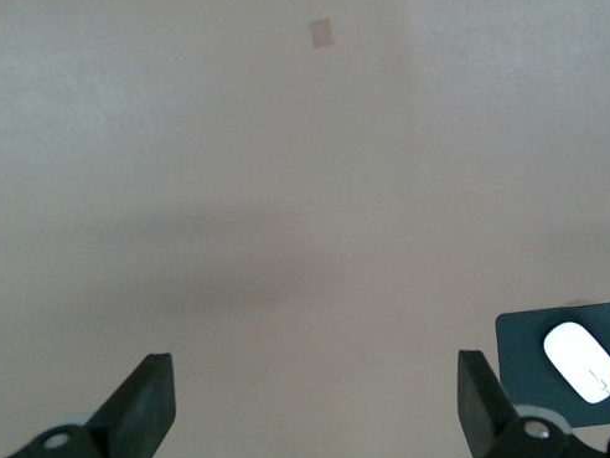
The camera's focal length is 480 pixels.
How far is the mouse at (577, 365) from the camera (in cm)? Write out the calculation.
Real size ≈ 5.6 cm
Endpoints: (564, 377), (600, 346)
Size in pixels = sqrt((600 - 564)^2 + (377 - 346)^2) = 48 px
Depth = focal length * real size / size in pixels = 480 * 5.6 / 48 = 56.0 cm
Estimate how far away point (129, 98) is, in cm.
55.2
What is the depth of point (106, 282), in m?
0.58
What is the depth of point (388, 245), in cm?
57.2
